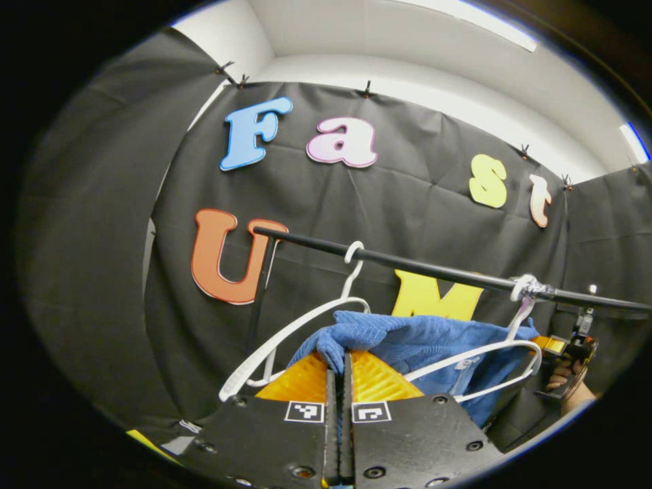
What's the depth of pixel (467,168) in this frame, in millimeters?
580 mm
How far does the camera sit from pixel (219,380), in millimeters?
565 mm
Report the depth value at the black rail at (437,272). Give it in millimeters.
212 mm
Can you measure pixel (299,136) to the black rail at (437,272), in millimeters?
604 mm
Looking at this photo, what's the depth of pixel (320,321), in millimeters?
552 mm
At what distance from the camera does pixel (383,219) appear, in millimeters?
578 mm
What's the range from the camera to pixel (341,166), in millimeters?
585 mm
